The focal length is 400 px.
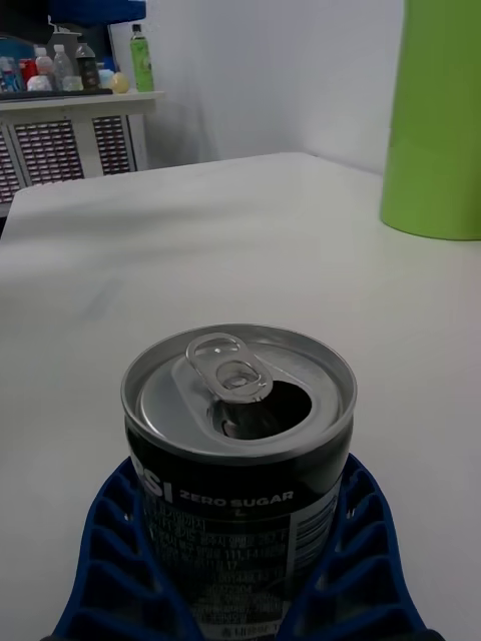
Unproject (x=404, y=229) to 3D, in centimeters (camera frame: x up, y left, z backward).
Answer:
(10.7, -19.1, -44.6)

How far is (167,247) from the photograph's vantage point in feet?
1.444

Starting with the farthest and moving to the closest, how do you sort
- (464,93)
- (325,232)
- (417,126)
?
(325,232) → (417,126) → (464,93)

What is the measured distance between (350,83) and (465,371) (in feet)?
2.130

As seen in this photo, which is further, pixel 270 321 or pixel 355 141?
pixel 355 141

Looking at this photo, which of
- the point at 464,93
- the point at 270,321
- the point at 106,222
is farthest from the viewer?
the point at 106,222

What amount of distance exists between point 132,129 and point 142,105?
1.060 m

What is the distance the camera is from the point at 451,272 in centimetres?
35.7

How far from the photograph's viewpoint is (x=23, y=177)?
7.554 feet

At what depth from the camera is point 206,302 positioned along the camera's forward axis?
331mm

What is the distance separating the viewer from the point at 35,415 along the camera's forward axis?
0.752ft

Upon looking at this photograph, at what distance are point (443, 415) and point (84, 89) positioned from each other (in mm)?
1667

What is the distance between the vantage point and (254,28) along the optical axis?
946 mm

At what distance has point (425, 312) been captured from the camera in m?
0.303

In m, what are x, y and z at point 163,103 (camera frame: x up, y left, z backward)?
(1.049, 0.346, -1.863)

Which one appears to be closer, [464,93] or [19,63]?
[464,93]

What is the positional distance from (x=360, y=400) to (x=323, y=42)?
77.4 cm

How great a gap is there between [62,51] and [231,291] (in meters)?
1.547

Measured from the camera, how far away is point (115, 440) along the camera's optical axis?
0.210 metres

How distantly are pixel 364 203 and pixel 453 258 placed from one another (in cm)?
19.6

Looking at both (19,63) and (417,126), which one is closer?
(417,126)

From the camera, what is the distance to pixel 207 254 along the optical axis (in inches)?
16.46

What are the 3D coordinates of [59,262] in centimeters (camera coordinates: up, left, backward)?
(6.5, 19.0, -42.1)
